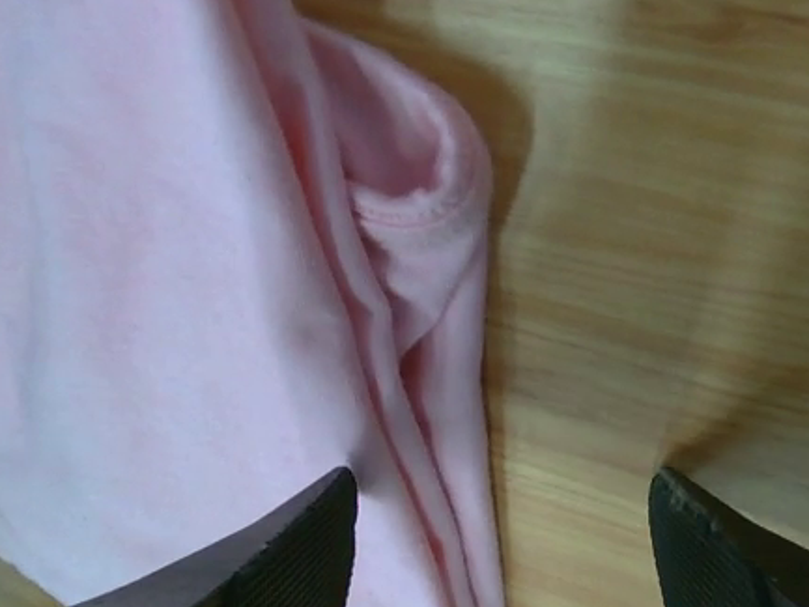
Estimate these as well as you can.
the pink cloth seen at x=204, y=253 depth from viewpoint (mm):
133
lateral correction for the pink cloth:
left
